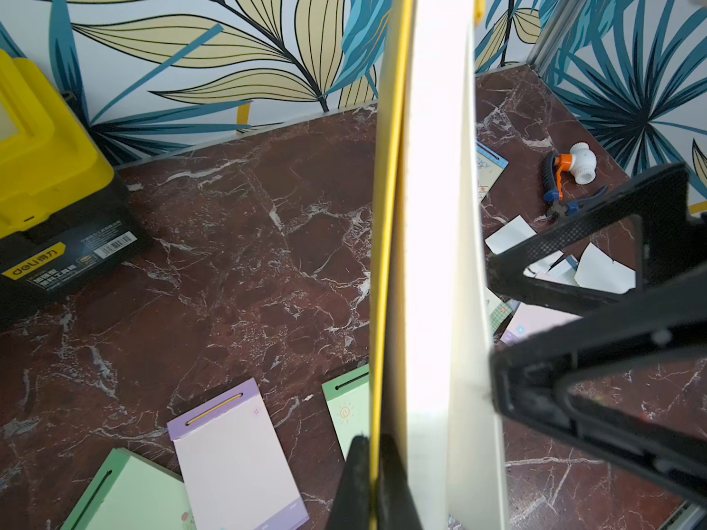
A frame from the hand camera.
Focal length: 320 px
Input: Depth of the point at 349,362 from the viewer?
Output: 0.406 m.
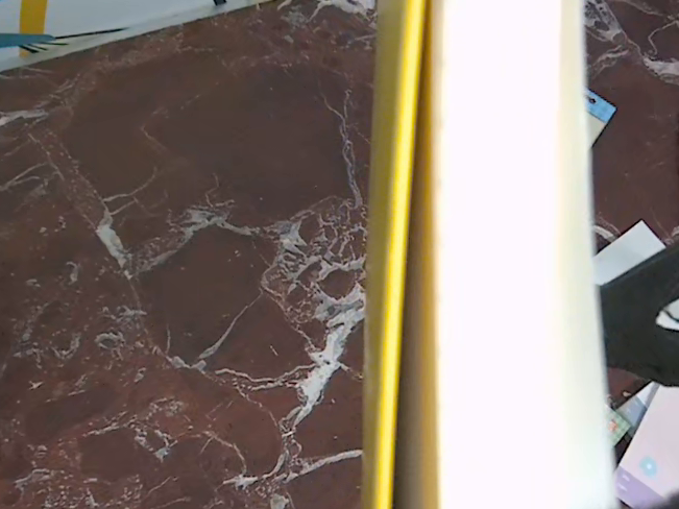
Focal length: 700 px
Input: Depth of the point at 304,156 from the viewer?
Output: 0.540 m.
